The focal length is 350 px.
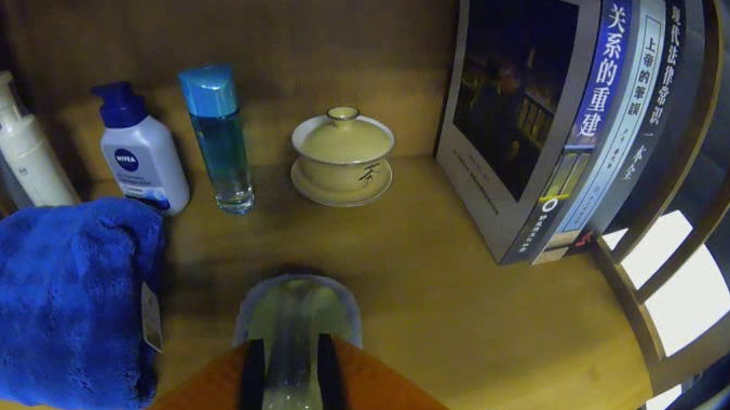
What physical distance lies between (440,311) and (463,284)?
3.5 cm

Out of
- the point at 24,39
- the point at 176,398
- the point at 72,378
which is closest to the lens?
the point at 176,398

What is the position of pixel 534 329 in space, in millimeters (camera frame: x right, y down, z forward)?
(136, 106, 235)

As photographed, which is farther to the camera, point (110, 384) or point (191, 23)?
point (191, 23)

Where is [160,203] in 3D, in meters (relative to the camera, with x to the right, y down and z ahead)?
(-0.181, -0.002, 0.278)

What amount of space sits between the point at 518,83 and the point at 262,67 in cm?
22.0

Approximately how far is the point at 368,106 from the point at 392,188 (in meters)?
0.098

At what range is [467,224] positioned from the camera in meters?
0.321

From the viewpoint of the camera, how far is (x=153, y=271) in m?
0.212

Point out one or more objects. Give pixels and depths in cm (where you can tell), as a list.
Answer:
- cream lidded ceramic teacup (342, 153): 28.1 cm
- folded blue plush towel (56, 304): 14.3 cm
- white pump lotion bottle (143, 156): 24.0 cm
- warm wooden countertop (450, 288): 26.4 cm
- clear glass (294, 342)

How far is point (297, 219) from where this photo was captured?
0.310 meters

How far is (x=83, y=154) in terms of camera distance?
0.993 ft

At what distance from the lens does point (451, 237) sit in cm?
30.7

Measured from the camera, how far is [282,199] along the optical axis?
330mm

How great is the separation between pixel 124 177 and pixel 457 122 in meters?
0.320

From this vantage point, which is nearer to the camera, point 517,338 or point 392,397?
point 392,397

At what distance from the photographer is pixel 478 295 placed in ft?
0.853

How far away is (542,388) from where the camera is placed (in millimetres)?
195
